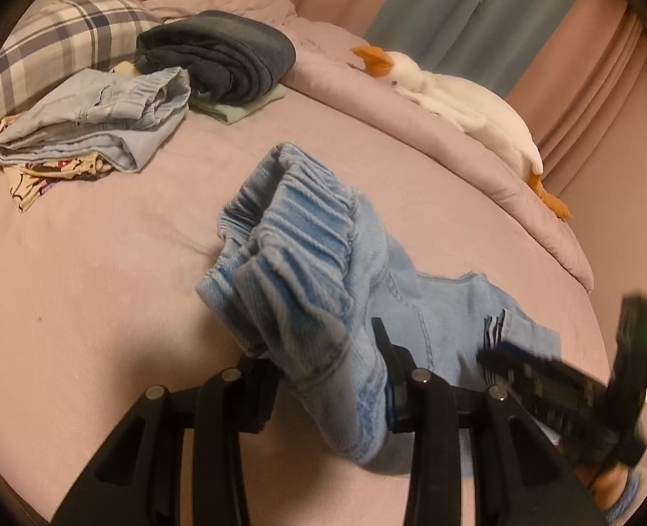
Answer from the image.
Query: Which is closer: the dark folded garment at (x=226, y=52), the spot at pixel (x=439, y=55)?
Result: dark folded garment at (x=226, y=52)
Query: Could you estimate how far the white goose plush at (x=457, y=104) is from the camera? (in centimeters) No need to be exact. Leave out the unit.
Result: 55
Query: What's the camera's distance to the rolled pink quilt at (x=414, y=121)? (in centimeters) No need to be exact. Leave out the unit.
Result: 44
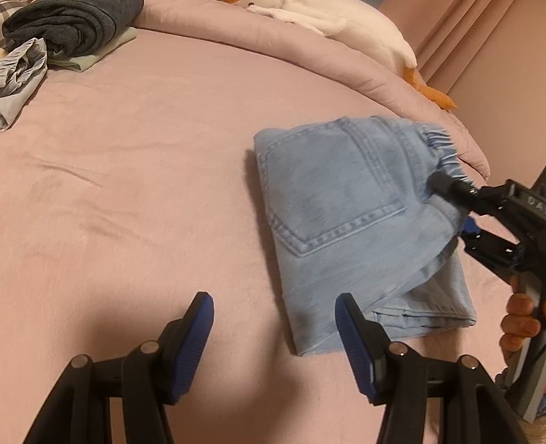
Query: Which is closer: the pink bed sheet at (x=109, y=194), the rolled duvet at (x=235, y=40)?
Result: pink bed sheet
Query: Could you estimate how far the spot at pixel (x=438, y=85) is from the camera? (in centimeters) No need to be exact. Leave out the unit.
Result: 118
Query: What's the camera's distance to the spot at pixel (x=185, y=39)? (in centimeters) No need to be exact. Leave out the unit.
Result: 39
